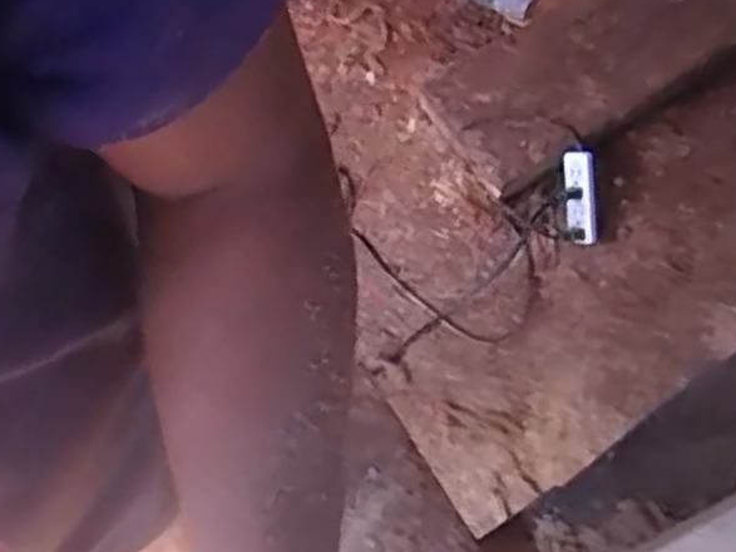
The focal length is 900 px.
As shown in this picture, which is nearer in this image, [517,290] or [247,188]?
[247,188]

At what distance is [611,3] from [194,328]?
1.332 metres

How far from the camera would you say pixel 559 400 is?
1.364 metres

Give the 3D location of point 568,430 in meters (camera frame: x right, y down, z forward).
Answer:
(0.287, 0.219, 1.349)

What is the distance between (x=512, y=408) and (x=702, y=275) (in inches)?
14.58

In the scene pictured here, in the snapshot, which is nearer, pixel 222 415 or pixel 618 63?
pixel 222 415

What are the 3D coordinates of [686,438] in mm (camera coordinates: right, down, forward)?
(187, 94, 556)

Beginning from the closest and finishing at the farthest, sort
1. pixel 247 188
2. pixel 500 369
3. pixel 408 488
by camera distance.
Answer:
pixel 247 188
pixel 408 488
pixel 500 369

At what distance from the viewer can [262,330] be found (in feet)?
1.094

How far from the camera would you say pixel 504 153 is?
1.381m

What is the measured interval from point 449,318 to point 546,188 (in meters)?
0.259

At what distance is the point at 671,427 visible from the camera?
0.560 m

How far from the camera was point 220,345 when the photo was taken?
1.117ft

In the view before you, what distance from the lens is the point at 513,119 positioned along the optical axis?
141.3 cm

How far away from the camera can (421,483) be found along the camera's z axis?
51.4cm

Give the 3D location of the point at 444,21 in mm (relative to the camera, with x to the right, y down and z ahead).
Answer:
(136, -450, 1567)

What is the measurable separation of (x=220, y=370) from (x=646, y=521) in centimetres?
30.2

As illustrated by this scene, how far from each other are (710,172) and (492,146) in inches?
14.71

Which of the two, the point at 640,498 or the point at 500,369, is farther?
the point at 500,369

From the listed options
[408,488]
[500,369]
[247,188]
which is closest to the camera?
[247,188]

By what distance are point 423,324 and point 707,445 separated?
870 millimetres

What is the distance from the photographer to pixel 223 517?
0.333 metres

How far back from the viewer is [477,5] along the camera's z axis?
5.112 ft
